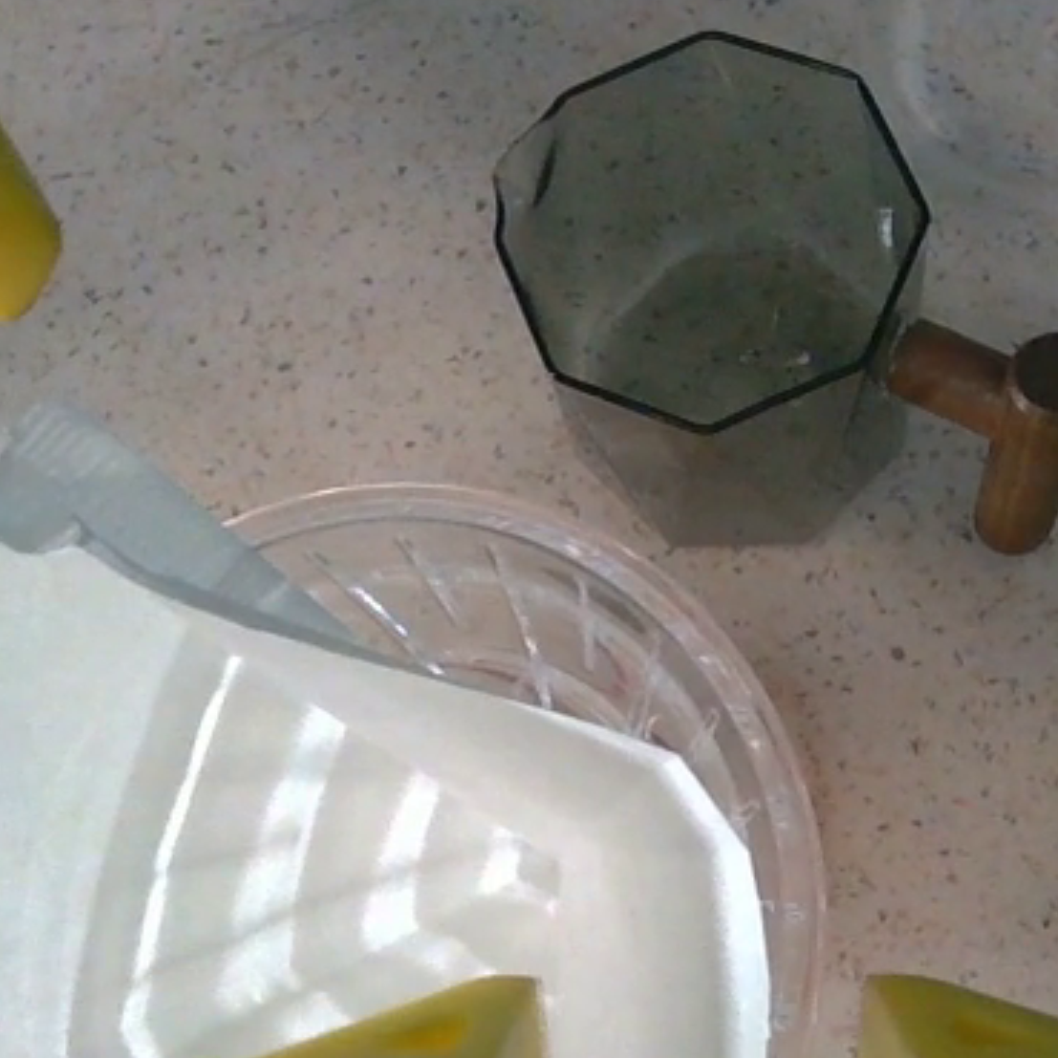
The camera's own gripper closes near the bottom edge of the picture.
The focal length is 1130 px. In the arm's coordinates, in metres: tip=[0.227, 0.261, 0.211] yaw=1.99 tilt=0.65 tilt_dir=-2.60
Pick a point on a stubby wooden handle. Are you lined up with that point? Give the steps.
Stubby wooden handle: at (1010, 417)
Going straight down, the gripper lands at: (772, 890)
Error right in the image ≈ 0.050 m
Error up in the image ≈ 0.093 m
Image right, in the arm's axes = (cos(yaw), sin(yaw)) = (cos(1.99), sin(1.99)) = (-0.407, 0.913)
Image up, in the arm's axes = (-sin(yaw), cos(yaw)) = (-0.913, -0.407)
Move = error right * image right + error up * image up = 0.050 * (-0.407, 0.913) + 0.093 * (-0.913, -0.407) = (-0.105, 0.008) m
Goal = tip + move = (0.227, 0.261) + (-0.105, 0.008) = (0.122, 0.269) m
Length of the move = sqrt((-0.105)^2 + 0.008^2) = 0.105 m
Lined up (within 0.02 m)? 0.105 >= 0.02, so no
